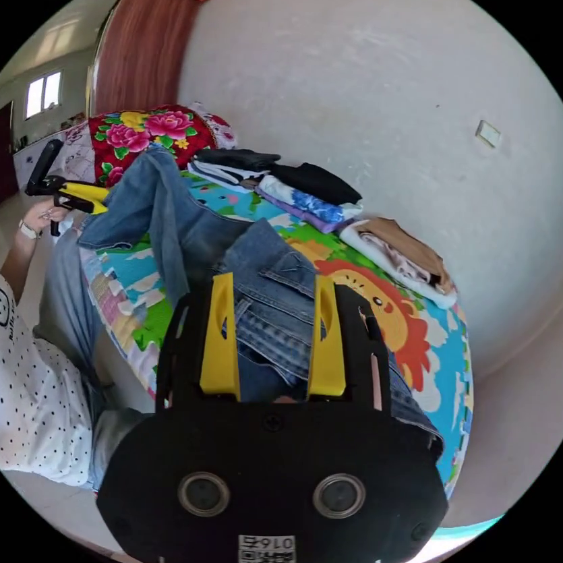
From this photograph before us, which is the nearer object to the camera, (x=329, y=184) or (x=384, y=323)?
(x=384, y=323)

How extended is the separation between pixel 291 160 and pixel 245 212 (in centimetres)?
55.6

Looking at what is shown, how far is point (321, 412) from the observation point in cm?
4.8

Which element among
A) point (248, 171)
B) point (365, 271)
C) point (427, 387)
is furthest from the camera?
point (248, 171)

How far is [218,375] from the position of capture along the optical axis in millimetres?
62

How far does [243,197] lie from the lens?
73.1cm

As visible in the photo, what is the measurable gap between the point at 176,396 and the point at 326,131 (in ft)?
3.568

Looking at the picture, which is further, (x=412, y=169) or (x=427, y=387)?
(x=412, y=169)

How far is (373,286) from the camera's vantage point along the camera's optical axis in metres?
0.533

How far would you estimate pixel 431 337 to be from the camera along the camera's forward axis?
437 millimetres

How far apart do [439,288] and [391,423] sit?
67.1 cm

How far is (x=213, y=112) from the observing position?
0.962 metres

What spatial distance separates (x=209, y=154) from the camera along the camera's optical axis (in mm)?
712

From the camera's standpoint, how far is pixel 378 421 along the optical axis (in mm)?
45

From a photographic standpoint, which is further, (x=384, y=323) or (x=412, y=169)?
(x=412, y=169)

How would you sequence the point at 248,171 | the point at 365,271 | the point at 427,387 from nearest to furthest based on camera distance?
the point at 427,387 → the point at 365,271 → the point at 248,171

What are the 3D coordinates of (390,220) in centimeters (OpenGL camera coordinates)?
(51.5, 28.4, -78.2)

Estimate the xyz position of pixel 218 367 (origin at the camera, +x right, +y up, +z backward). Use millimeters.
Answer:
(-23, -32, -64)

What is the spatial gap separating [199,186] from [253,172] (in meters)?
0.247

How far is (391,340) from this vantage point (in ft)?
1.322

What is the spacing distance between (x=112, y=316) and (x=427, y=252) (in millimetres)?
1011

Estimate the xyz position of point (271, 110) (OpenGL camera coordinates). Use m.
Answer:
(-0.046, 0.966, -0.811)

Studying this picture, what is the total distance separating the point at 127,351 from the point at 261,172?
2.720ft
